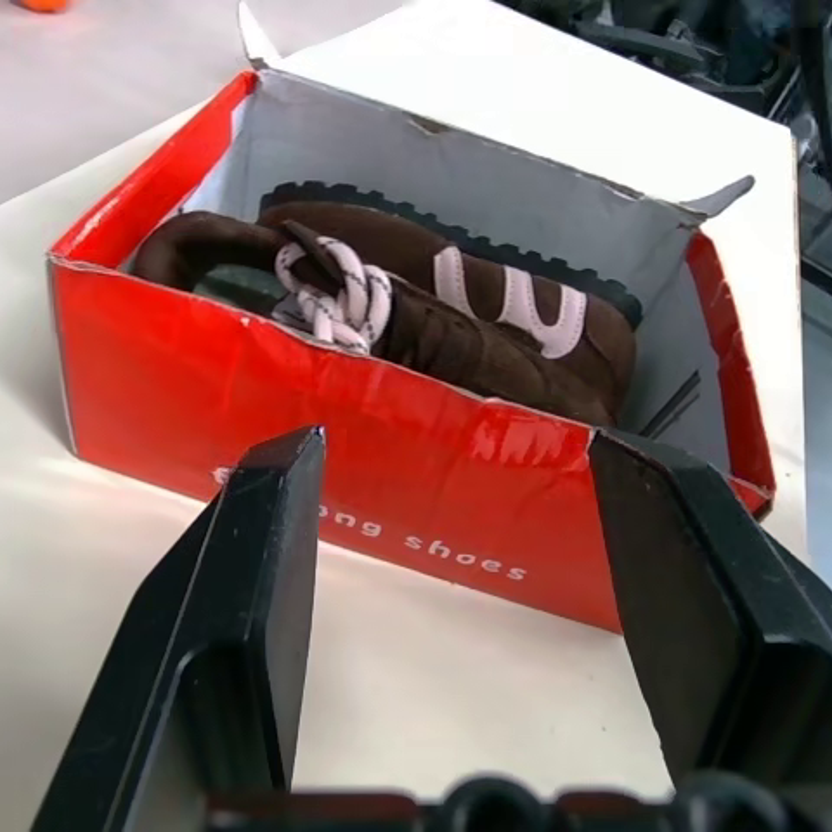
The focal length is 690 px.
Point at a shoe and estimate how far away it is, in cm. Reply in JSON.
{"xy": [354, 304], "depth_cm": 19.3}
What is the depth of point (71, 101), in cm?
32.2
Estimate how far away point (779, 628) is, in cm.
6.0
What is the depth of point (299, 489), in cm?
8.0
